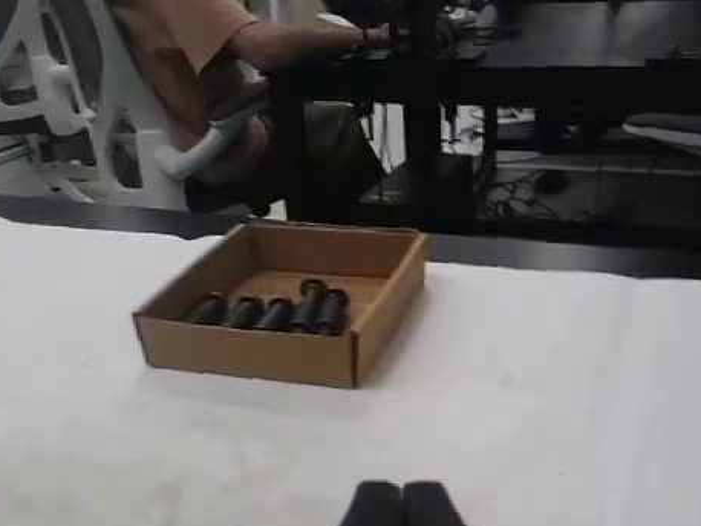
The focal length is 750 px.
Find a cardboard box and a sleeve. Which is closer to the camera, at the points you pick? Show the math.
Cardboard box: at (265, 259), depth ≈ 61.2 cm
Sleeve: at (201, 25), depth ≈ 145.7 cm
Compare the depths: 61.2 < 145.7
Answer: cardboard box
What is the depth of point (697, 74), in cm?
118.9
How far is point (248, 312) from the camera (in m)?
0.514
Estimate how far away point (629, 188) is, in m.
2.509
